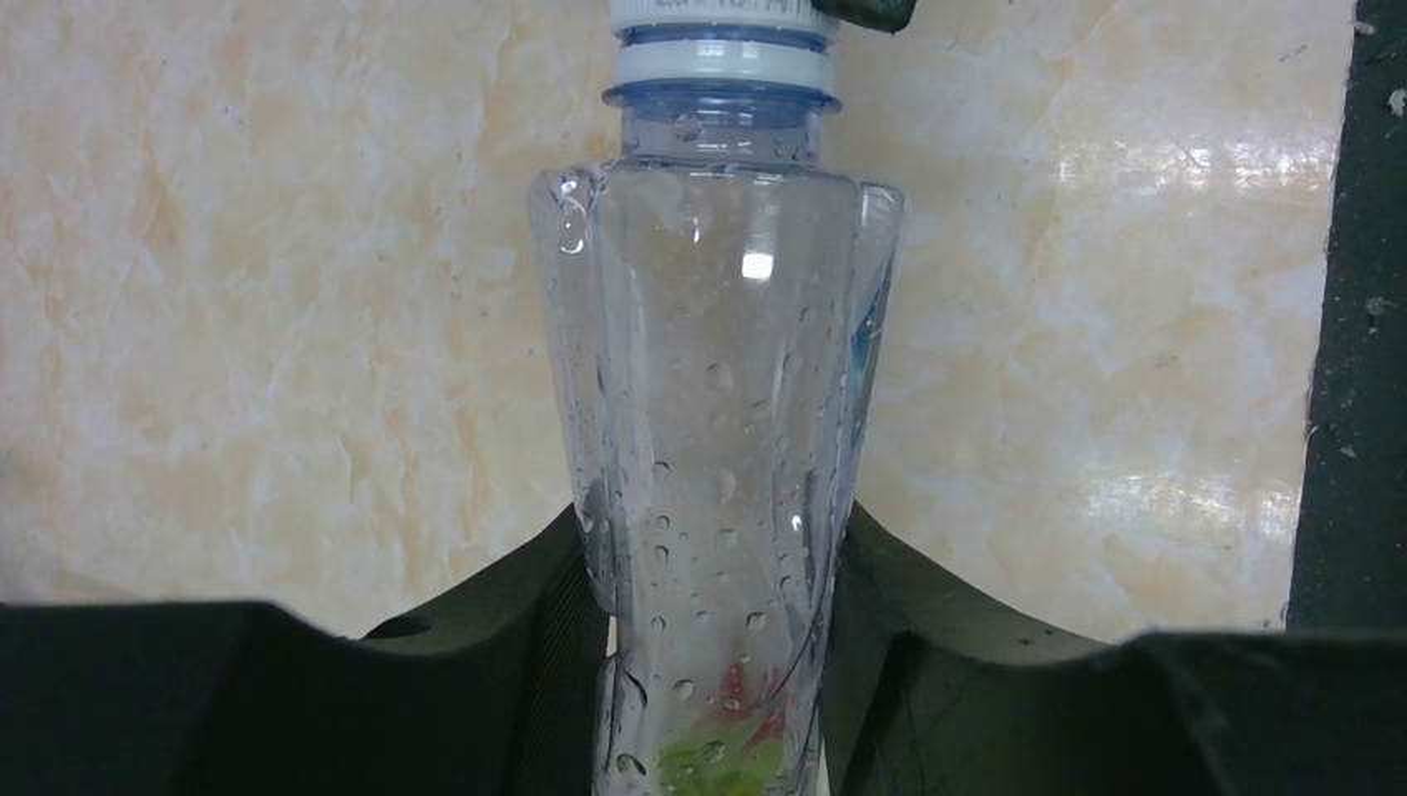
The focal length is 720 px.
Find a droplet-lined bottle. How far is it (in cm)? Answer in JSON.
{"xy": [715, 247], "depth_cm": 8.2}
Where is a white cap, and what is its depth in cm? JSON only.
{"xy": [676, 58], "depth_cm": 8.6}
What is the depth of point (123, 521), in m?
0.34
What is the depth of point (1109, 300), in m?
0.19
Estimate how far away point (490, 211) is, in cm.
26.5
